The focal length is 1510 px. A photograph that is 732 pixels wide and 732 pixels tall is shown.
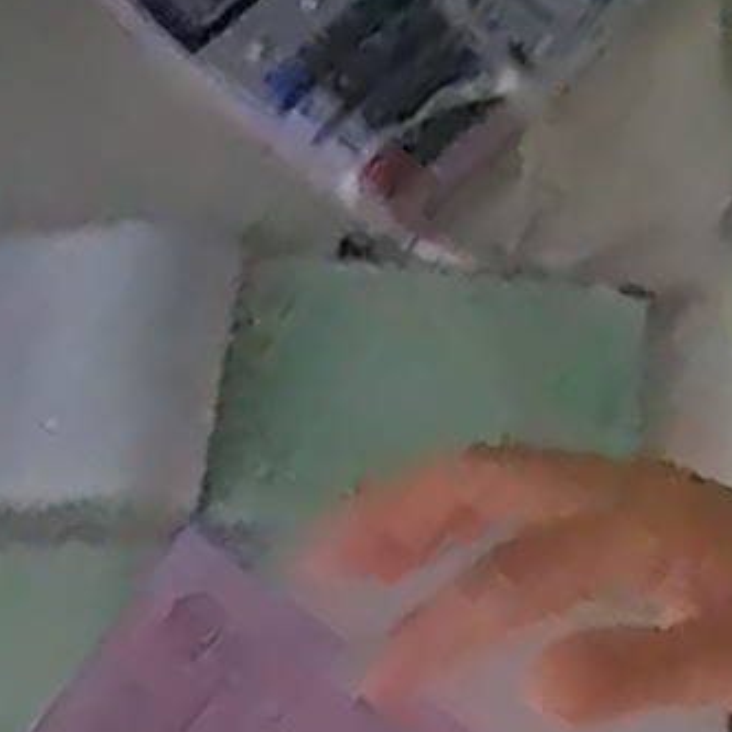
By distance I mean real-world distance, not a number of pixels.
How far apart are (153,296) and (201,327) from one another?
22 mm

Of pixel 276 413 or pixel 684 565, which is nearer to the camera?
pixel 684 565

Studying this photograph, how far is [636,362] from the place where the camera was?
54.2 centimetres

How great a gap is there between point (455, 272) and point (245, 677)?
231 millimetres

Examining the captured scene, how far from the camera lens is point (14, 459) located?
20.68 inches

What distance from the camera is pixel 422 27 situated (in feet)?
1.887

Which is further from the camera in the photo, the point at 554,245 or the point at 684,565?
the point at 554,245

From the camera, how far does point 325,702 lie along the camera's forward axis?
35.4 centimetres

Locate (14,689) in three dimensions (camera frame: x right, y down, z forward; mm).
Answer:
(-115, 106, 498)

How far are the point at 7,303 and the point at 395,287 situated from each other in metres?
0.140

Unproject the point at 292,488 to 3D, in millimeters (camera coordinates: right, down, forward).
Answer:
(-26, 42, 525)

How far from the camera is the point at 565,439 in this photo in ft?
1.737

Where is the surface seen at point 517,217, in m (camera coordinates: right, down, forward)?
(0.055, -0.055, 0.552)

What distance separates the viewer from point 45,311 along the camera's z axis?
54.9cm

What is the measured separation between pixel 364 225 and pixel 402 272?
0.87 inches

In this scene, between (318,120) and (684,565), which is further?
(318,120)

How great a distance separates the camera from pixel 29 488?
20.49 inches

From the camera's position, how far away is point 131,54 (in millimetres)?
577

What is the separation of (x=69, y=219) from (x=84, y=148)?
0.028 meters

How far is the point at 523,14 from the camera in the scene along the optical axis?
0.576 m

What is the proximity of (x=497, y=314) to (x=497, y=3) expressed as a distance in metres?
0.125
